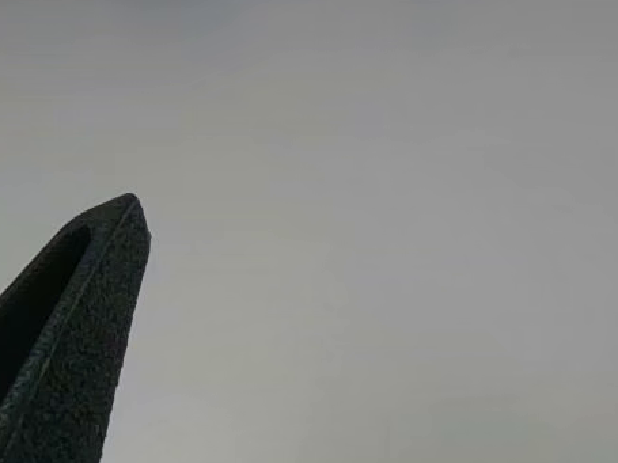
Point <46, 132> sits 396 mm from the camera.
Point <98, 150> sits 384 mm from the camera.
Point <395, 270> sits 310 mm from the camera.
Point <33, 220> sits 350 mm from the camera.
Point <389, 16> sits 459 mm from the camera.
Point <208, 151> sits 376 mm from the camera.
